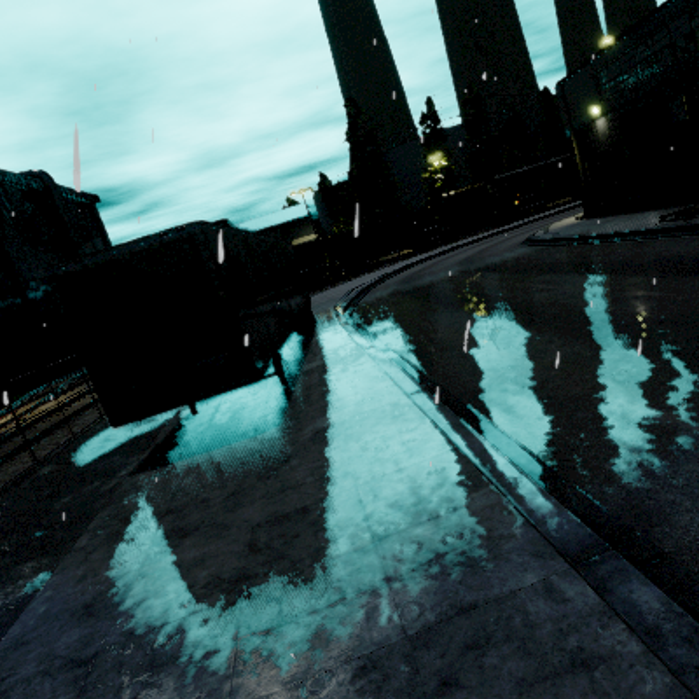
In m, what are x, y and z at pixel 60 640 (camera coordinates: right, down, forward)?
(-2.63, 2.68, 5.39)

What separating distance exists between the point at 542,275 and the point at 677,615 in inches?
674

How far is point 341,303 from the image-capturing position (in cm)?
2992

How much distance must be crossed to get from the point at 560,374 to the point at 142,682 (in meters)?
6.79

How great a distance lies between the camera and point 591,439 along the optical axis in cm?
613

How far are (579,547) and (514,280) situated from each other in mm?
16970

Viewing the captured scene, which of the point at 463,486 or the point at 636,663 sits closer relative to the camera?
the point at 636,663

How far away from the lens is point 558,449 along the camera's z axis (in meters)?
6.16

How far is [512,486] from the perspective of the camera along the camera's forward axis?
5144mm

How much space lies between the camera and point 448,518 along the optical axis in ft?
16.6

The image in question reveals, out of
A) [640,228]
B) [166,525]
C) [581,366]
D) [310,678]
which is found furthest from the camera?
[640,228]

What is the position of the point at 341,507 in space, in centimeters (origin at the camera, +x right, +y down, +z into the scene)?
(-6, 171, 604)

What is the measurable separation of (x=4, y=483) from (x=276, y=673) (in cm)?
1204

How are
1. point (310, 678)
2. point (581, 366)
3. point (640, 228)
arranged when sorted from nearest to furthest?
point (310, 678) < point (581, 366) < point (640, 228)

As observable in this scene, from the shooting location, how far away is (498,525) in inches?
183

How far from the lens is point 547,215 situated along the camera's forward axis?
2039 inches

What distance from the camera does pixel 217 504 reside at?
7.40 m

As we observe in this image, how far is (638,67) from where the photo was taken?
24053mm

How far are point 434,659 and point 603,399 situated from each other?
476 cm

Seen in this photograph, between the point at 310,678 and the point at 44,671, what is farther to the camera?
the point at 44,671

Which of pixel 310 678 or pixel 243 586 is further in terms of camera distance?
pixel 243 586

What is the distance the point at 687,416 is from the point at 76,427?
16968 millimetres

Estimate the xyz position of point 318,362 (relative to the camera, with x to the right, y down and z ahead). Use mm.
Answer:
(-744, 360, 14978)
